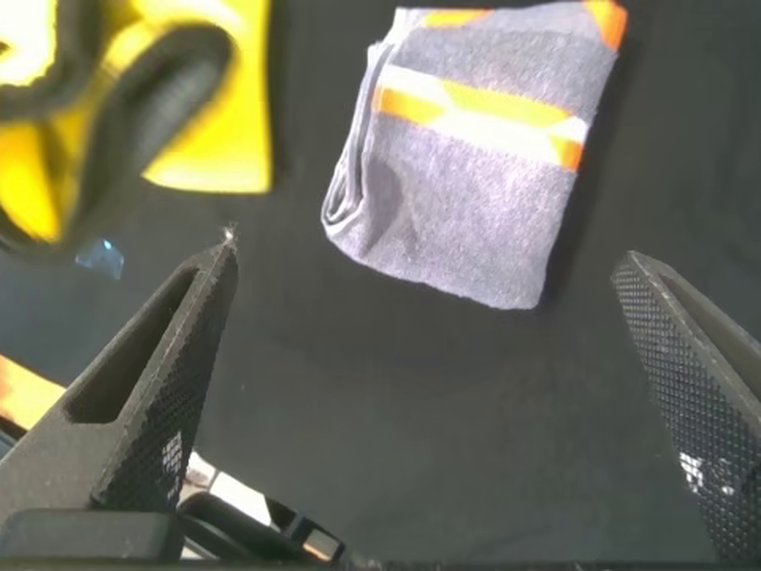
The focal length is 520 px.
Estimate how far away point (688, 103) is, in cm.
34.1
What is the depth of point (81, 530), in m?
0.061
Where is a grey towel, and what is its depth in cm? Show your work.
Pixel: (444, 205)
Edge pixels: (358, 94), (578, 162)
Span in pixels = √((578 - 358)² + (162 - 94)²) = 230 px
True span ≈ 15.6 cm
Depth = focal length · true span / span in pixels = 520 · 15.6 / 230 = 35.3 cm
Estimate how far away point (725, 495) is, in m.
0.086
